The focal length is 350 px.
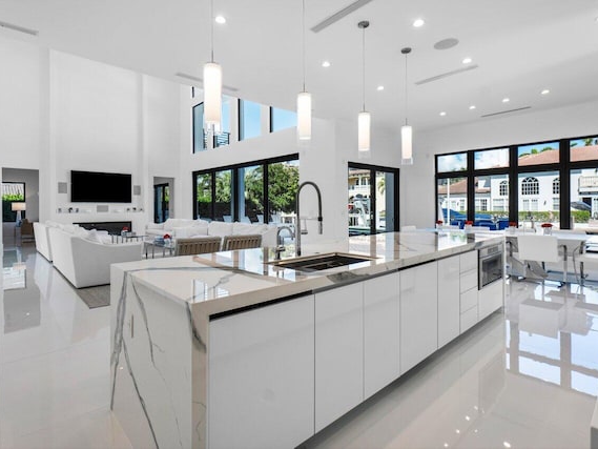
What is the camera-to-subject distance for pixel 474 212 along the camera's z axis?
27.0 feet

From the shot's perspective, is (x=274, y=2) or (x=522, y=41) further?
(x=522, y=41)

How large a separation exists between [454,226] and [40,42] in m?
7.68

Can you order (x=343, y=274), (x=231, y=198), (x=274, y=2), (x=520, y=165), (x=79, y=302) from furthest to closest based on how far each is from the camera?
(x=231, y=198) → (x=520, y=165) → (x=79, y=302) → (x=274, y=2) → (x=343, y=274)

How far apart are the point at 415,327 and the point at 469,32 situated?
11.4 ft

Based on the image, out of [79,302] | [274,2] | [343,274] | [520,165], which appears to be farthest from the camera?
[520,165]

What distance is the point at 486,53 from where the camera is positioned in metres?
4.50

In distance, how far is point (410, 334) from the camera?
87.2 inches

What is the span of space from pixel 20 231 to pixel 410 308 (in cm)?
1311

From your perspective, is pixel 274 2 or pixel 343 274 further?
pixel 274 2

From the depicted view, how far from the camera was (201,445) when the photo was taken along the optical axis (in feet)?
3.99

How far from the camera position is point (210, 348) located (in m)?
1.21

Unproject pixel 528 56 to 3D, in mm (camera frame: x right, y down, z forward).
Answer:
(2955, -2172, 4605)

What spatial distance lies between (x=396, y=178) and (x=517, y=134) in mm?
2783

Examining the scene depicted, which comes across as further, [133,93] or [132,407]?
[133,93]

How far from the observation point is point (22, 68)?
30.6 ft

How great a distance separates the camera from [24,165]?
30.9ft

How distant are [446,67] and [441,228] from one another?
136 inches

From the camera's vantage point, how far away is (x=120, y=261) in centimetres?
500

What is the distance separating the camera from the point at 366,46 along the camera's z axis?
426 cm

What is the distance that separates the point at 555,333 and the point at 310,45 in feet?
12.9

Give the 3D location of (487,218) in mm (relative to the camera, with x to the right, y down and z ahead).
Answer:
(4260, -143, 8066)

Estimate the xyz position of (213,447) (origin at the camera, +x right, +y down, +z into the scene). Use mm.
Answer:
(-305, 795, 1246)
